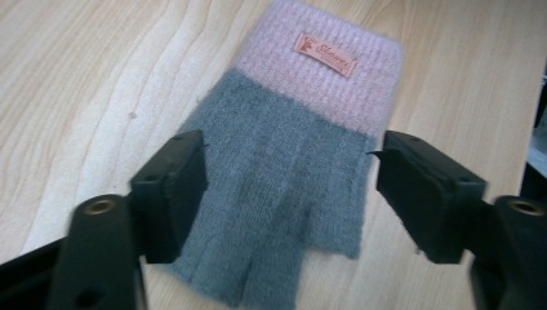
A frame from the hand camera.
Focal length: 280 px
| lens-to-gloves seen at 290,129 distance | 15 cm |
| estimated depth of pixel 105,52 | 17 cm |
| pixel 40,171 camera distance | 15 cm |
